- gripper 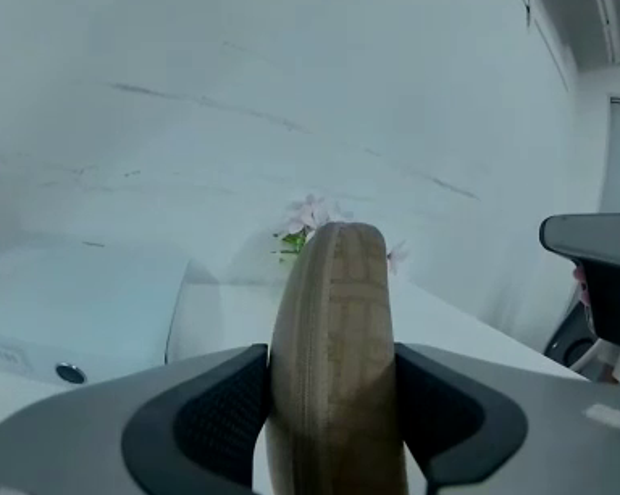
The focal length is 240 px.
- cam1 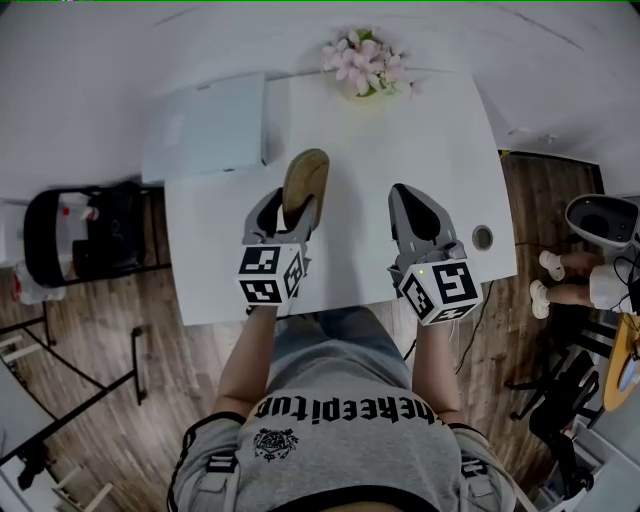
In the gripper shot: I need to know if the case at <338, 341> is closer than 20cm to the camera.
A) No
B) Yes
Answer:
B) Yes
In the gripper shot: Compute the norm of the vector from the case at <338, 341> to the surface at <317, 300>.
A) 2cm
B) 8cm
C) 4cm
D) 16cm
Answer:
A) 2cm
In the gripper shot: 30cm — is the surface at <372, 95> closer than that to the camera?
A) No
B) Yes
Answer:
A) No
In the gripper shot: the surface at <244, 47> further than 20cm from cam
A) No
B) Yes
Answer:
B) Yes
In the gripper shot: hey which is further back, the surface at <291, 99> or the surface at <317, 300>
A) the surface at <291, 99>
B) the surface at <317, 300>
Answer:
A) the surface at <291, 99>
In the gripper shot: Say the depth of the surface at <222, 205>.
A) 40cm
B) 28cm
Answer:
A) 40cm
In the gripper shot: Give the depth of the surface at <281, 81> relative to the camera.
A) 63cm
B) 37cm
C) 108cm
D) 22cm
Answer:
B) 37cm
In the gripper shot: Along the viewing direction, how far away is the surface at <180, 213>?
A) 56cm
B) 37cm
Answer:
B) 37cm
